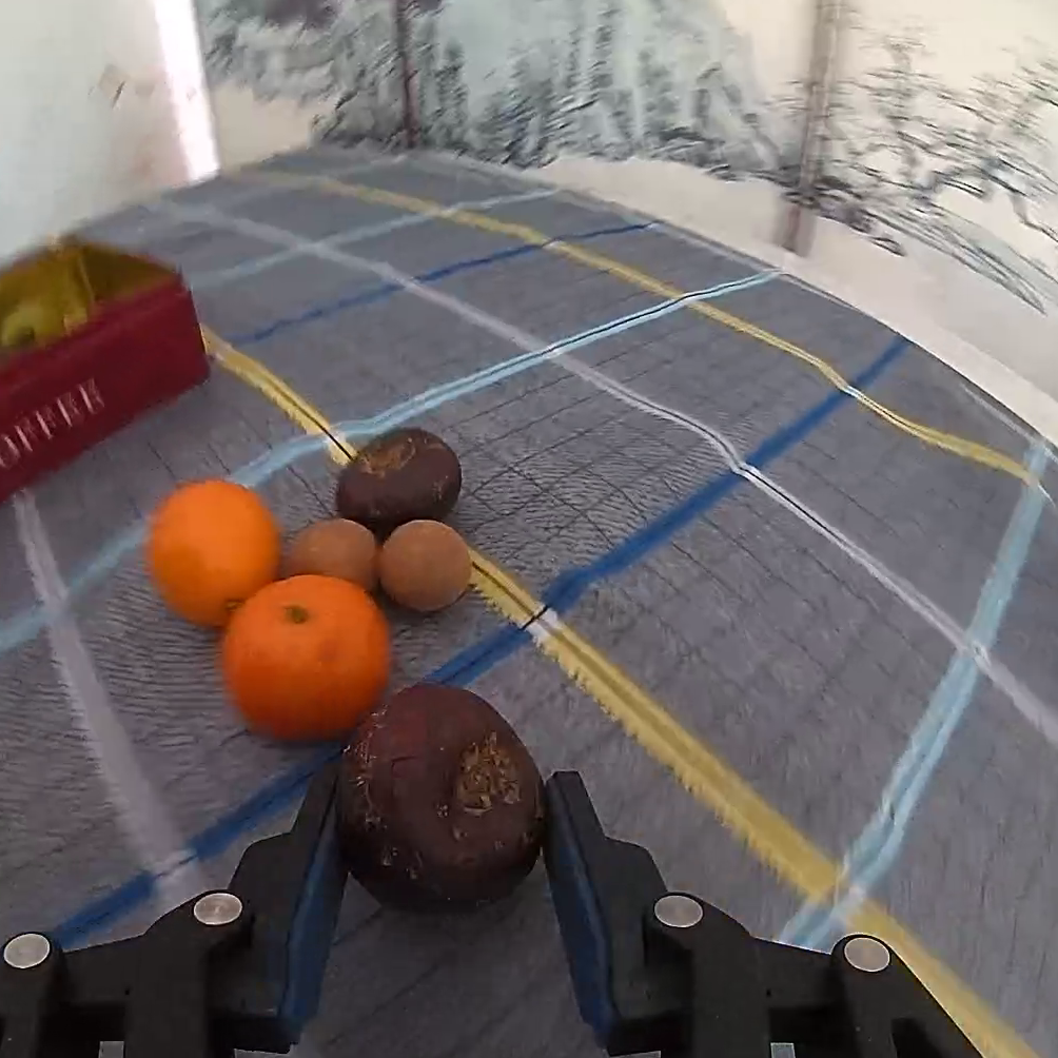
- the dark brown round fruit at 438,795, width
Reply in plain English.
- The true width of the dark brown round fruit at 438,795 is 33 mm.
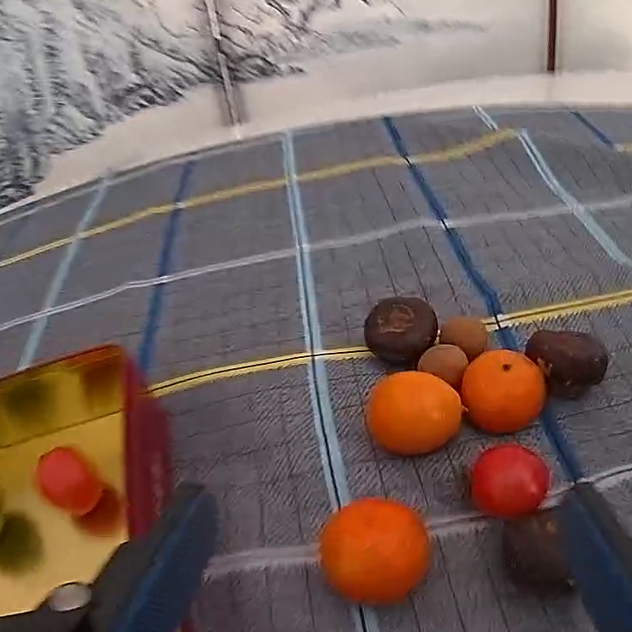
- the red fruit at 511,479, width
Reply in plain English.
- The true width of the red fruit at 511,479 is 31 mm.
